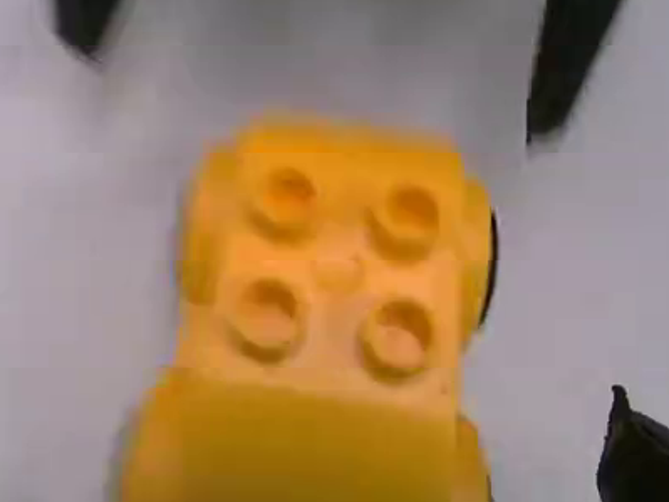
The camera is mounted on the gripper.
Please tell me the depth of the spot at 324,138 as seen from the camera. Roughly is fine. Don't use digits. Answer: ten centimetres
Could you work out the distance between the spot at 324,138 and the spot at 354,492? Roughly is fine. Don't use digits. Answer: five centimetres
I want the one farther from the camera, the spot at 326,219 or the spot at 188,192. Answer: the spot at 188,192
